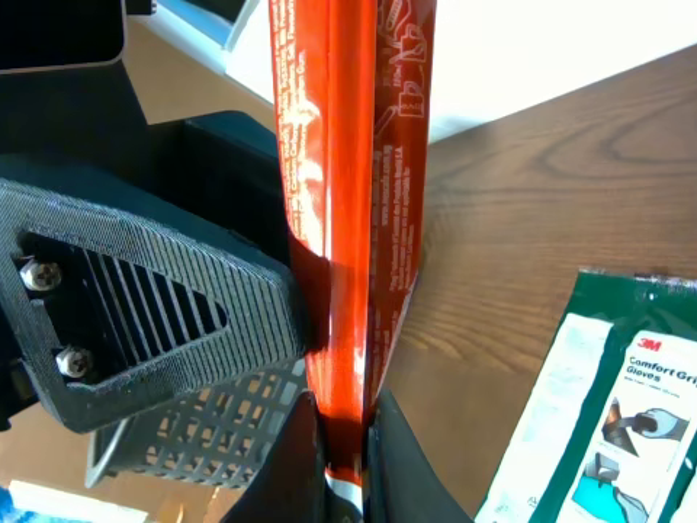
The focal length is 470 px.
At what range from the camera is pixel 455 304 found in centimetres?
57.0

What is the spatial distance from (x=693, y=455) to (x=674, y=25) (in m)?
0.387

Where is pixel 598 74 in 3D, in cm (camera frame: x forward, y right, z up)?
(53.5, 28.4, 21.2)

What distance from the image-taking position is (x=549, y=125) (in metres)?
0.579

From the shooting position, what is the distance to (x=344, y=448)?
0.266 ft

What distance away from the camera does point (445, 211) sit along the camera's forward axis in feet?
2.250

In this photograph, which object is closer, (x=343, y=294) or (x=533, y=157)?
(x=343, y=294)

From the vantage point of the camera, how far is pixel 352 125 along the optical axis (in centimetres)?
7.2

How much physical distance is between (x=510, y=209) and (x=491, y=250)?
54 millimetres

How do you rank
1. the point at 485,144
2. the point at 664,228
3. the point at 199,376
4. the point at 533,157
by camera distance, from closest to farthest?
the point at 199,376
the point at 664,228
the point at 533,157
the point at 485,144

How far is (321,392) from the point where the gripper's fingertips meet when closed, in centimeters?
1.9

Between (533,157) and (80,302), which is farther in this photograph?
(533,157)

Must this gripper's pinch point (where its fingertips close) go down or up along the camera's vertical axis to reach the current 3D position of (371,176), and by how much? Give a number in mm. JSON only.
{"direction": "up", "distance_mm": 48}

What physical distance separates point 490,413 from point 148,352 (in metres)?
0.415

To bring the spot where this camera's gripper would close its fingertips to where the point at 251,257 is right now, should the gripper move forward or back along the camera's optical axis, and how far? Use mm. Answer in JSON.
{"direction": "back", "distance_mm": 19}

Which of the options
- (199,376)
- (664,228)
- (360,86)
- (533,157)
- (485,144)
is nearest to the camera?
(360,86)

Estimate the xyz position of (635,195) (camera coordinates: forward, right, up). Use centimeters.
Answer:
(42.9, 26.0, 6.0)

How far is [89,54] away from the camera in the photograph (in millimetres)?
116

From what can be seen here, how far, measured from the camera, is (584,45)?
0.507 m

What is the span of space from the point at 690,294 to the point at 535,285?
5.84 inches

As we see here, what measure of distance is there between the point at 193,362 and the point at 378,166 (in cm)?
5.1

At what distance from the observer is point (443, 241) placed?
0.653m

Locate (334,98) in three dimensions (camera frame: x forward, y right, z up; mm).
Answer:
(71, -2, 25)

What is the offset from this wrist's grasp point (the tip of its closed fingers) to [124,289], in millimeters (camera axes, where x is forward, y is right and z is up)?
(1, -44, 29)

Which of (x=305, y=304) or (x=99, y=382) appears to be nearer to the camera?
(x=305, y=304)

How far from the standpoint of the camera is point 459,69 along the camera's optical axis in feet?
2.041
